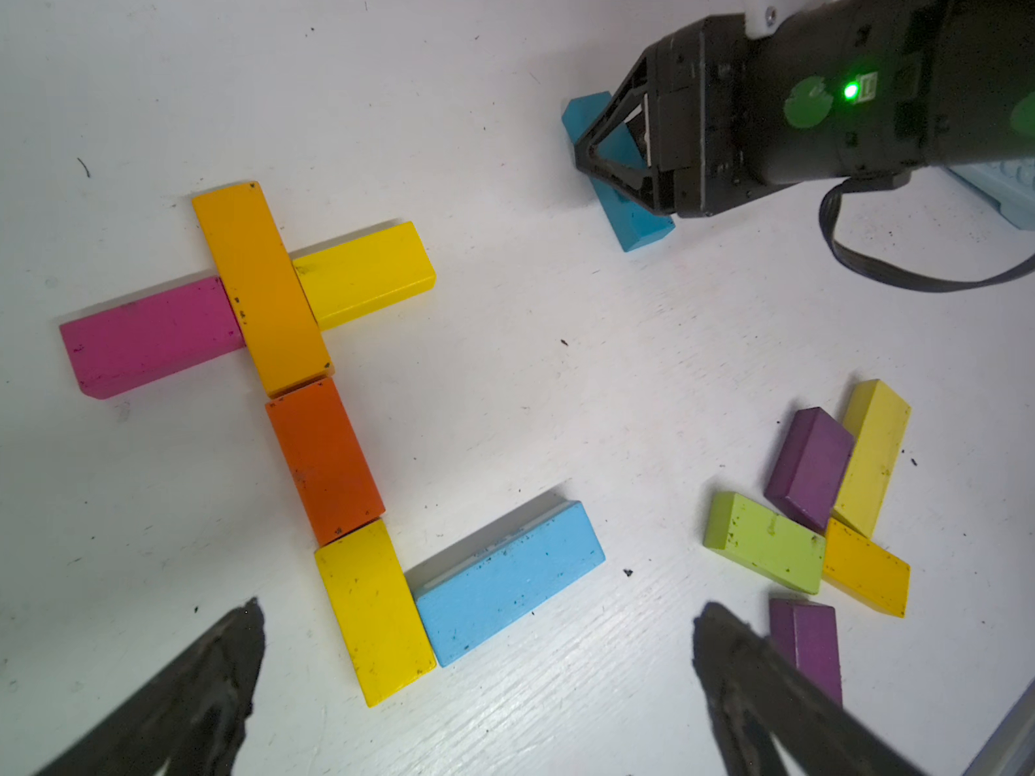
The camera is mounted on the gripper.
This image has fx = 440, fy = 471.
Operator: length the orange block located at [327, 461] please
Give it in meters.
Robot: around 0.060 meters
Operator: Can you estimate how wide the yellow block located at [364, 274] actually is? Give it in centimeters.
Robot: around 3.3 centimeters
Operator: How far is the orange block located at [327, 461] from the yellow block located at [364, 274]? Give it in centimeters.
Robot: around 8.1 centimeters
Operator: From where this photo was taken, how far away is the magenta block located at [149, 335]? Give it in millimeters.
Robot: around 179 millimeters
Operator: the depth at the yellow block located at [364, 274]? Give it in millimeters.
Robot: around 206 millimeters
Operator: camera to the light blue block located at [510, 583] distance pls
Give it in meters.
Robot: around 0.193 meters
